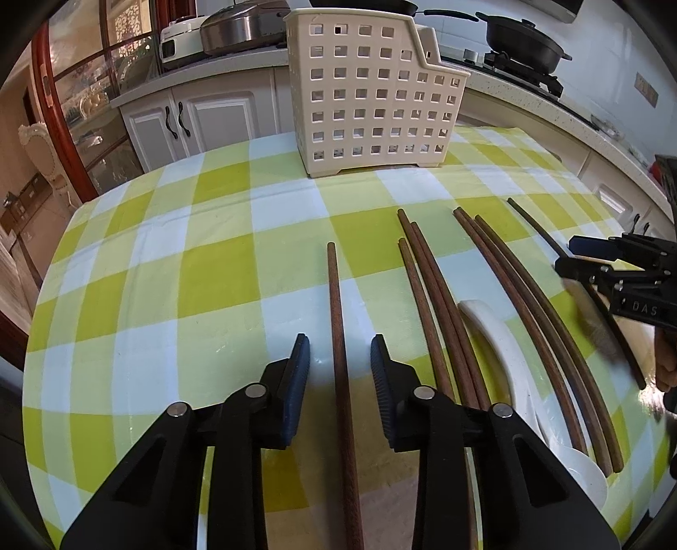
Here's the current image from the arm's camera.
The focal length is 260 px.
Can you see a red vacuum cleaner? No
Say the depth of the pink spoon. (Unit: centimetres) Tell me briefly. I don't see the pink spoon anywhere in the frame.
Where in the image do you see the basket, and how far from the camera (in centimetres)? column 372, row 102, 16.7 centimeters
